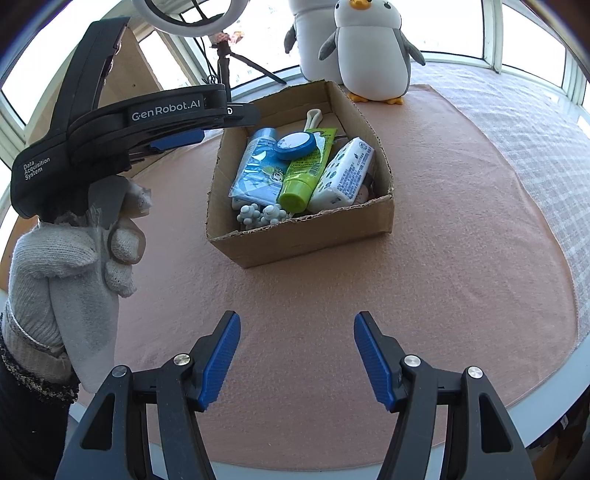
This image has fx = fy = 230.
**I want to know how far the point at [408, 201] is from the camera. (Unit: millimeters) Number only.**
218

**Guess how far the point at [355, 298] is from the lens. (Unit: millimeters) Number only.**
194

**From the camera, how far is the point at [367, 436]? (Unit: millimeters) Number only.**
138

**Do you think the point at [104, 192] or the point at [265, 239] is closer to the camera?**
point at [104, 192]

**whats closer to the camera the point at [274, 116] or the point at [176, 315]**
point at [176, 315]

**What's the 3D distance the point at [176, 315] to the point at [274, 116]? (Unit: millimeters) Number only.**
326

